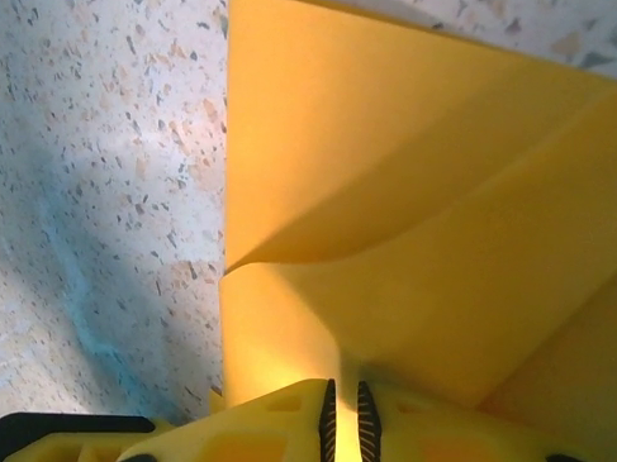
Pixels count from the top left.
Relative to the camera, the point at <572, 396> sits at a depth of 6 cm.
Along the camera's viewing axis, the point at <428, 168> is 6 cm out.
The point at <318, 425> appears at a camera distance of 7 cm.
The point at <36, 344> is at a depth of 22 cm.
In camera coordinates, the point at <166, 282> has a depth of 13 cm.
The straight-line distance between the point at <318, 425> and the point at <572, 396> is 3 cm.
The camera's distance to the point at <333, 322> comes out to 9 cm.
